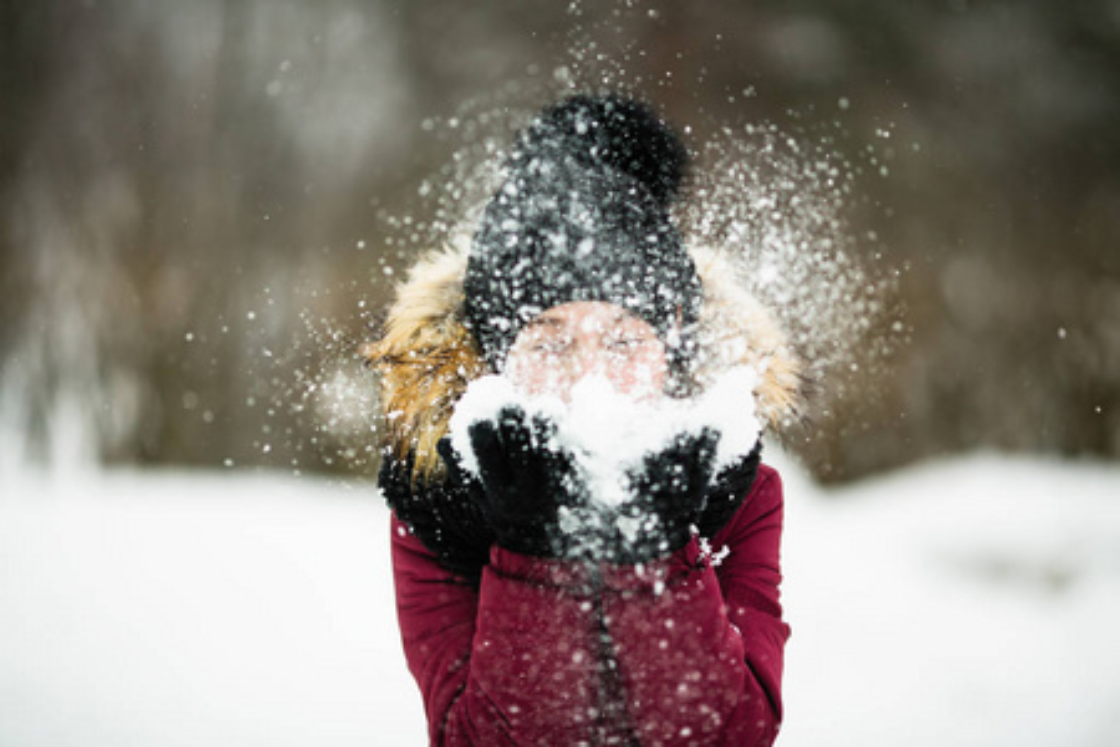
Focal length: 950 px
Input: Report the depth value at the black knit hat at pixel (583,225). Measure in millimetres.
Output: 796 mm, roughly.
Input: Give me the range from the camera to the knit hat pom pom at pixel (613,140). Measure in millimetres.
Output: That's 837 mm.
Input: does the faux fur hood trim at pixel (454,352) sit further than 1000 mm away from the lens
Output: no
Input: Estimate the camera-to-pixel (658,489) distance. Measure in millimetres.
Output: That's 736 mm.
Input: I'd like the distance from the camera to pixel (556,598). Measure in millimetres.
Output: Maybe 732 mm.
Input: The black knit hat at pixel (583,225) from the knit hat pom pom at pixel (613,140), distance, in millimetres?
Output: Roughly 94 mm in a straight line.
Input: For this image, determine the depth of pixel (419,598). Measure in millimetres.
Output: Close to 829 mm.
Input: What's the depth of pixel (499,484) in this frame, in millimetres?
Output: Pixel (499,484) sits about 725 mm away.
